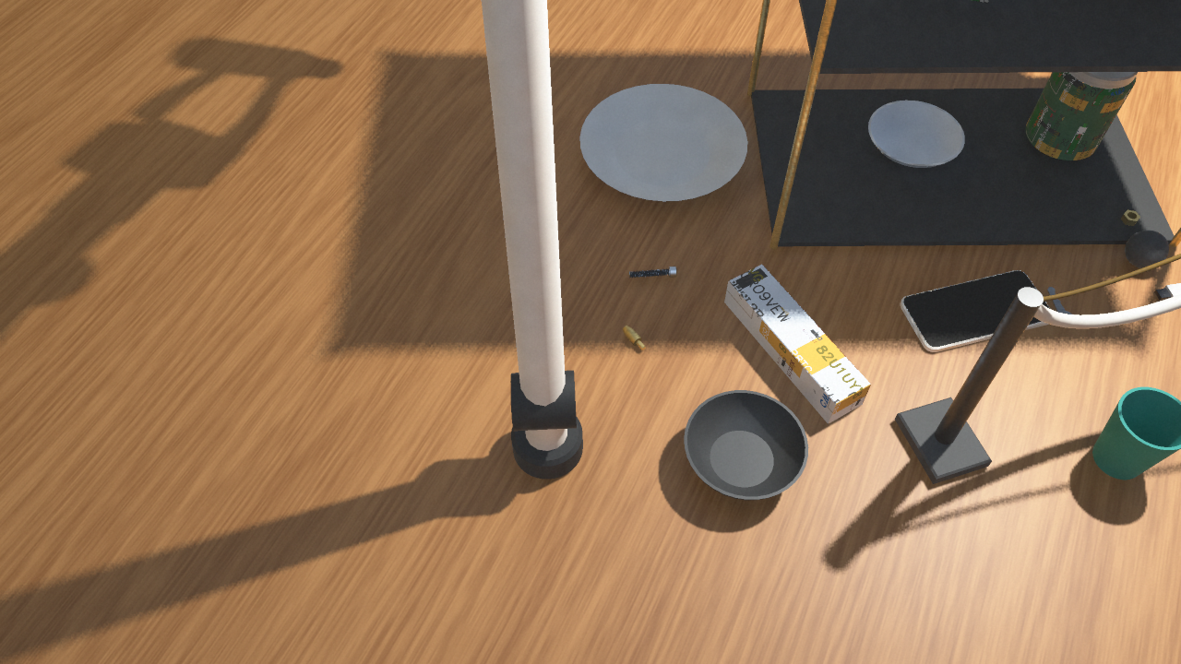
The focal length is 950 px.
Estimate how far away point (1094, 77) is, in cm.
106.0
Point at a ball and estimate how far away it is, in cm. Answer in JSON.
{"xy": [1146, 248], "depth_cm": 104.1}
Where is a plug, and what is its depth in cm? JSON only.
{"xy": [633, 337], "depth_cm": 100.7}
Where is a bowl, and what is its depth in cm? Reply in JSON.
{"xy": [916, 134], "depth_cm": 118.2}
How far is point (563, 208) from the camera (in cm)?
112.7
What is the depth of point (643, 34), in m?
1.313
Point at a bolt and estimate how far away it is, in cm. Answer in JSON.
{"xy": [654, 273], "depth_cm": 105.9}
